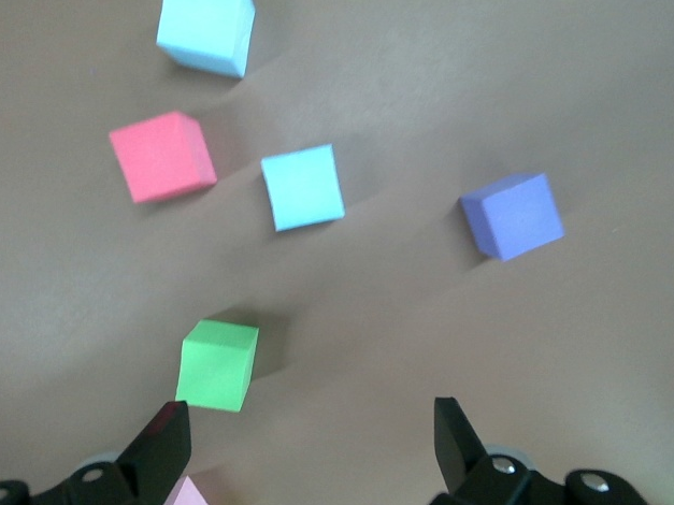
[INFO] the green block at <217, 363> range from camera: 37.4 cm
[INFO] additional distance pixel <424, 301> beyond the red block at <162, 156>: 9.2 cm
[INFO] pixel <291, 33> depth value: 38.6 cm
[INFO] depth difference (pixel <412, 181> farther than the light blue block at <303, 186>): 6.2 cm
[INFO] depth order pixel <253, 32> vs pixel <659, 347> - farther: Pixel <659, 347>
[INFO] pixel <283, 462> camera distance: 45.9 cm
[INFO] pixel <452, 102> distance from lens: 40.2 cm
